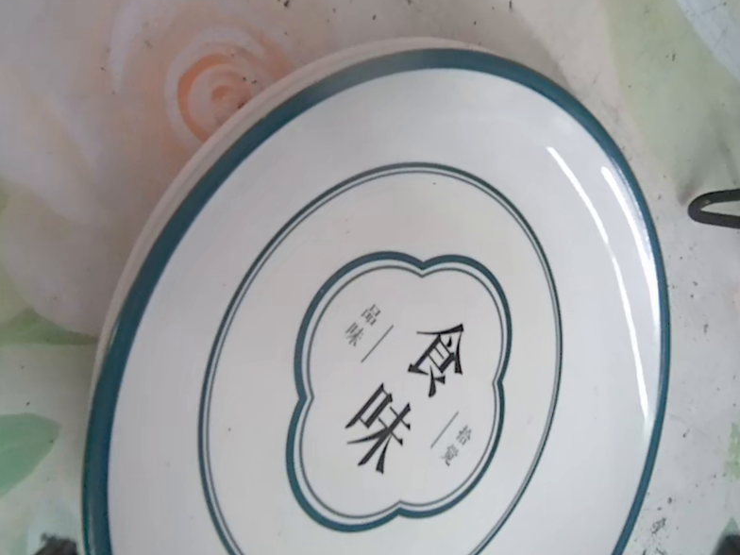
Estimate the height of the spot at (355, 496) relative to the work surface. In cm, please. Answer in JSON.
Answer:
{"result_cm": 2.1}
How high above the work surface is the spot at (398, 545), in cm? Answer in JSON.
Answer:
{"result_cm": 2.2}
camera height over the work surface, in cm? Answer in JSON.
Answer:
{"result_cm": 16.4}
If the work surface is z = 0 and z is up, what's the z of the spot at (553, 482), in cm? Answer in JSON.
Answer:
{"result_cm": 2.6}
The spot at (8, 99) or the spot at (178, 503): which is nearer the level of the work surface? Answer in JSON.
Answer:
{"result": "spot at (8, 99)"}
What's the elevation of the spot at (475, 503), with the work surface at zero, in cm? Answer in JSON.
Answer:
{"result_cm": 2.3}
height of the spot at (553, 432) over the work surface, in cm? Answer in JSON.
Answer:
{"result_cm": 2.5}
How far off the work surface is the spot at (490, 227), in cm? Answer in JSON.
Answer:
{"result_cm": 2.4}
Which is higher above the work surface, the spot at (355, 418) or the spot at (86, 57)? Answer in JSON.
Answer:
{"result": "spot at (355, 418)"}
